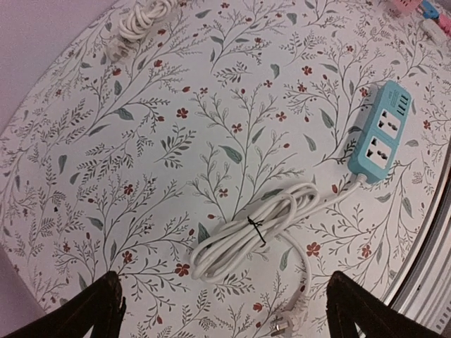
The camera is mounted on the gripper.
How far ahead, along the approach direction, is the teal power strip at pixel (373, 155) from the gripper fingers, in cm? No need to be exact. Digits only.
18
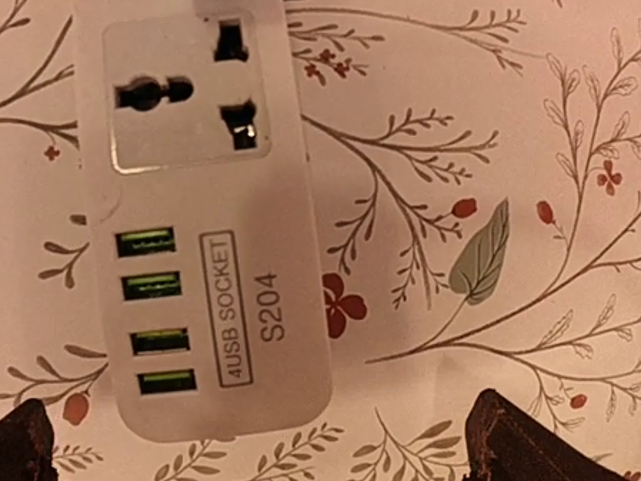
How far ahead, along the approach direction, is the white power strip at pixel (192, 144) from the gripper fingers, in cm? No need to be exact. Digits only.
3
